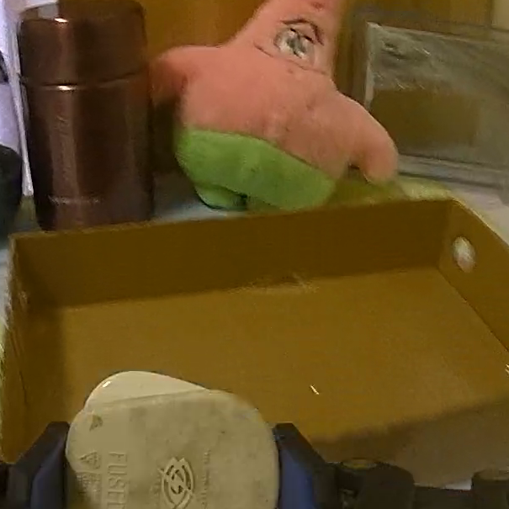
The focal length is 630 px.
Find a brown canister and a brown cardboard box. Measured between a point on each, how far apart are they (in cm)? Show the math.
Brown canister: pixel (81, 50), depth ≈ 46.6 cm
Brown cardboard box: pixel (347, 323), depth ≈ 43.4 cm
Gap in the image plane ≈ 28.7 cm
Depth gap = 46.6 − 43.4 = 3.2 cm
Distance = √(gap in the image plane² + depth gap²) = √(28.7² + 3.2²) = 28.9 cm
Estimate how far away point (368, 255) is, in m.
0.476
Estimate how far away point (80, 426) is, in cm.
13.6
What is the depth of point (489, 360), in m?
0.397
